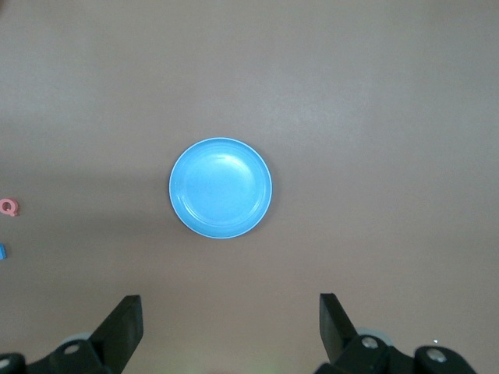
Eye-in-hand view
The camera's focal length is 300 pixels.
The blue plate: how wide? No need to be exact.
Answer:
Approx. 20cm.
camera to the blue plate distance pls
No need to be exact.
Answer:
Approx. 60cm.
